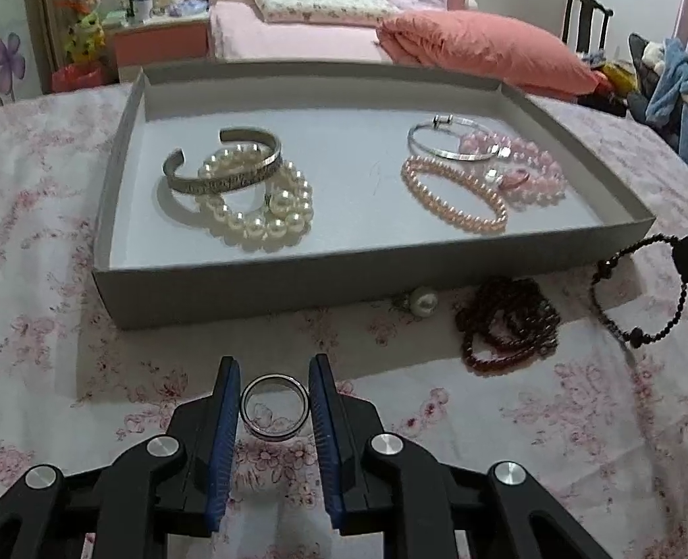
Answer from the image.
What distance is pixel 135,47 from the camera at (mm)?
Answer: 1442 millimeters
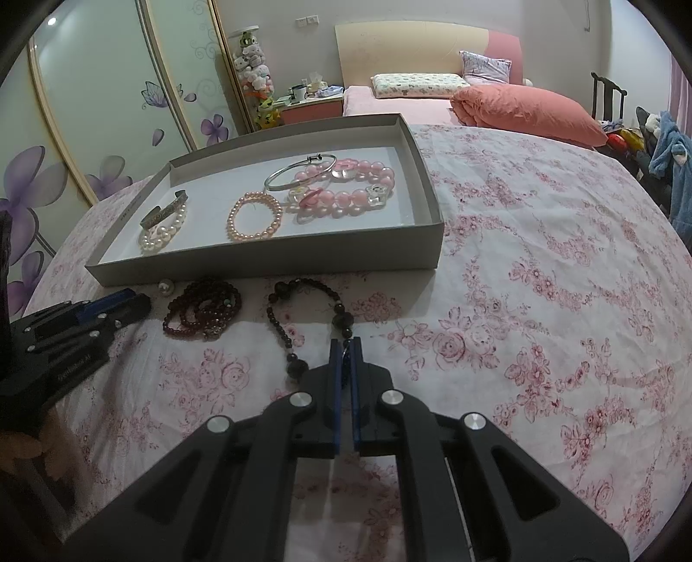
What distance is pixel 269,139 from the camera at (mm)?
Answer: 283 millimeters
